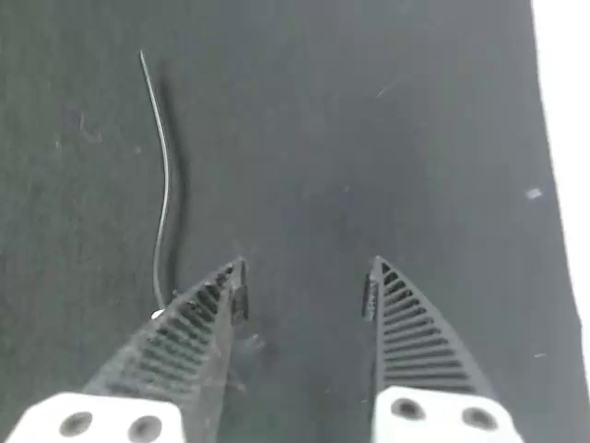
I want the one farther from the camera, the spot at column 430, row 291 or the spot at column 412, row 349.
spot at column 430, row 291
Tell which is farther away: the spot at column 253, row 17 or the spot at column 580, row 315.
spot at column 580, row 315
I wonder if the spot at column 566, row 59 is further away from the camera than the spot at column 398, row 112.
Yes.
Camera distance of the spot at column 235, row 358? [centimetres]
21.9
